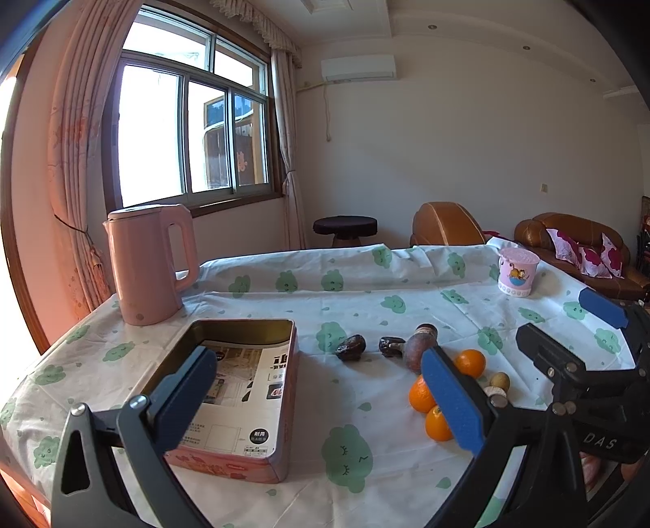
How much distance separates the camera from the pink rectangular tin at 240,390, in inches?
Roughly 10.1 in from the viewpoint.
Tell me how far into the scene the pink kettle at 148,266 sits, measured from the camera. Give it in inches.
Close to 14.9 in.
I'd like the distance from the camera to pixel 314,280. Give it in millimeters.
502 mm.
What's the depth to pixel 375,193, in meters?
Approximately 2.446 m.
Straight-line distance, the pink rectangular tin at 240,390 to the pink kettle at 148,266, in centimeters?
Looks like 29.3 cm.
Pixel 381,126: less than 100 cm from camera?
no
